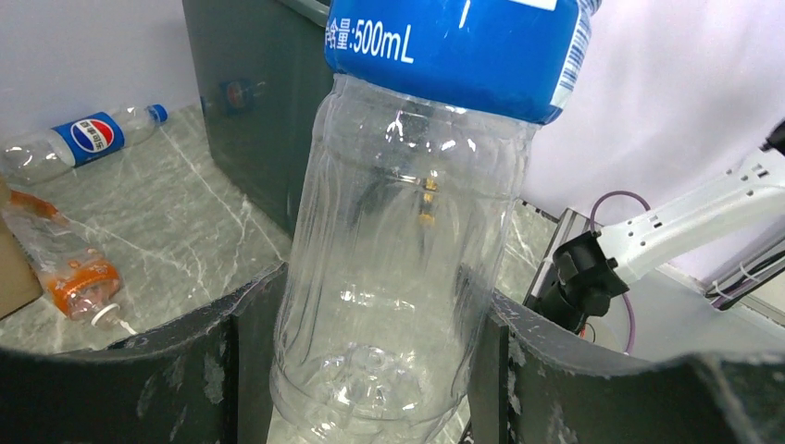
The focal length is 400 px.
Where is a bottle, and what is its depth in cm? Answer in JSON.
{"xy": [39, 154], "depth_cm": 55.2}
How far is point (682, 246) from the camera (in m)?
0.446
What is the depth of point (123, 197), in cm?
57.6
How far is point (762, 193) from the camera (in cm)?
38.4
